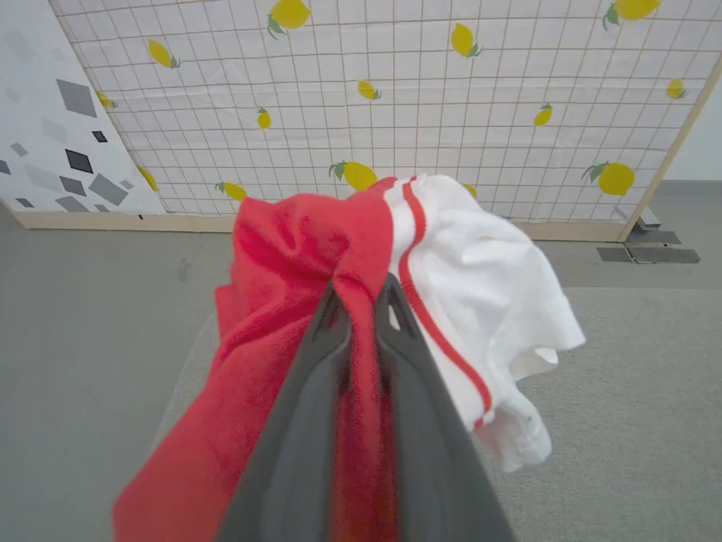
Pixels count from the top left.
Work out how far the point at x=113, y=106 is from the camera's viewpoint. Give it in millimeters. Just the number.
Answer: 790
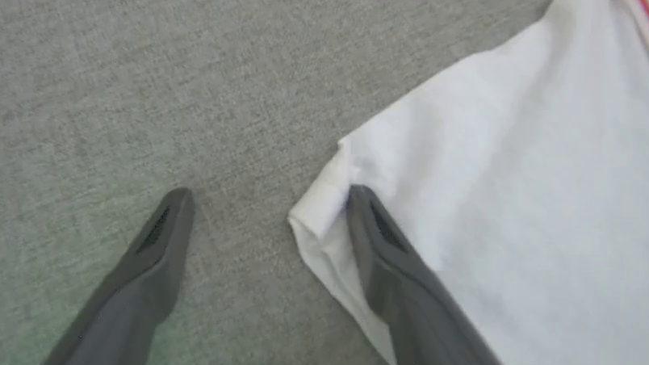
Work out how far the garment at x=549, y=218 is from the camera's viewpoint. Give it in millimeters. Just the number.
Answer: 108
